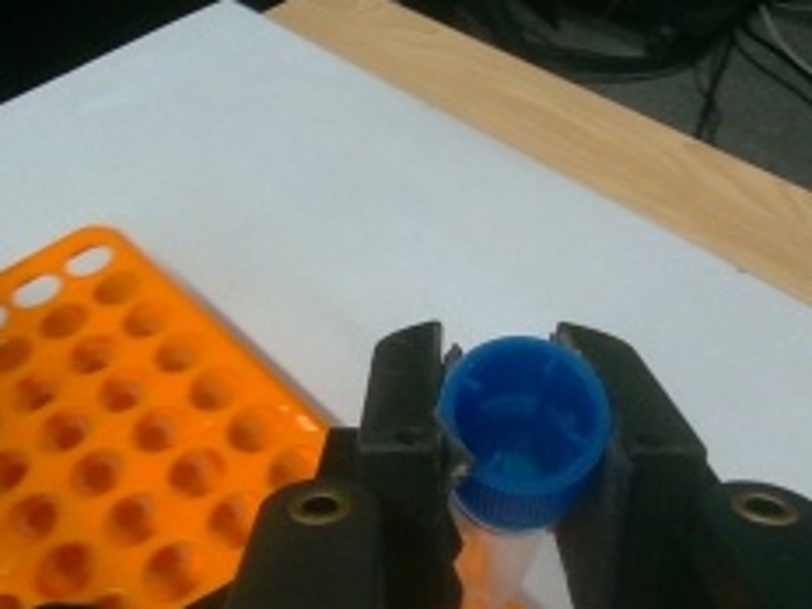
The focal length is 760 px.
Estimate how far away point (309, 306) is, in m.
0.342
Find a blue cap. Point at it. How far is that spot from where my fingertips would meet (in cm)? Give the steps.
Where the fingertips would meet: at (482, 393), depth ≈ 11.2 cm
Blue cap: at (523, 404), depth ≈ 9.3 cm
Forward = object depth - fingertip depth = 9.3 - 11.2 = -1.9 cm
Right of the fingertips ≈ 0.4 cm
Down from the fingertips ≈ 0.0 cm
Straight-line distance = √(forward² + right² + down²) = √((-1.9)² + 0.4² + 0.0²) = 1.9 cm
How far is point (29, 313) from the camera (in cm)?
28.1
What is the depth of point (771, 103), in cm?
148.6
